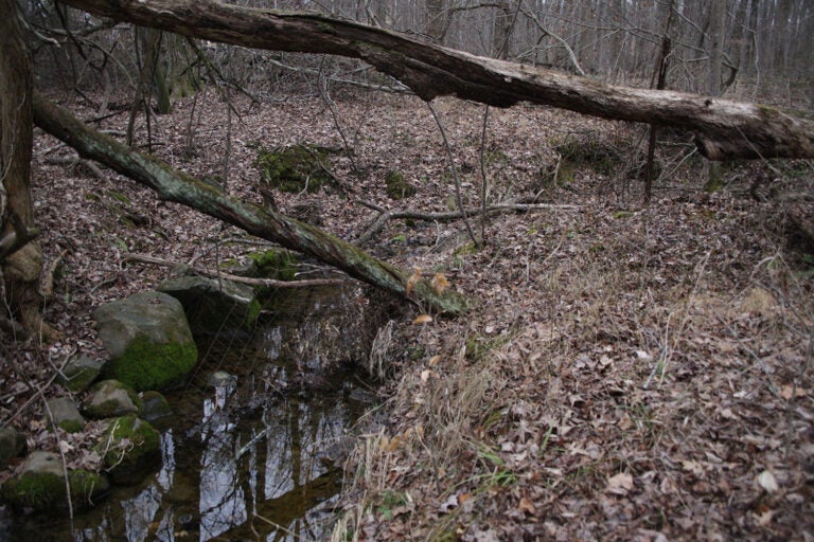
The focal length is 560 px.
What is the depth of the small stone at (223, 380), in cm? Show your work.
Opposite edges: (207, 384), (236, 377)
Physical span ≈ 36.4 cm
Span in the image = √((236 - 207)² + (384 - 377)²) = 30 px
Depth = focal length × physical span / span in the image = 560 × 36.4 / 30 = 679.5 cm
